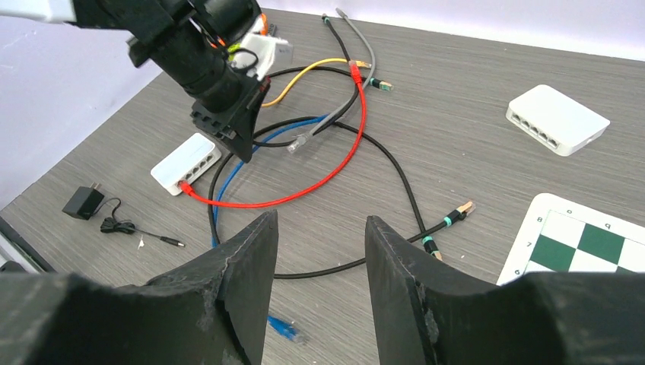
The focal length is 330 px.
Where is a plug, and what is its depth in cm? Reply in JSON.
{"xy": [86, 199], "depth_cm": 53.1}
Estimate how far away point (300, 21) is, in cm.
75.3
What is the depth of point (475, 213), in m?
0.410
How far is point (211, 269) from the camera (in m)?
0.083
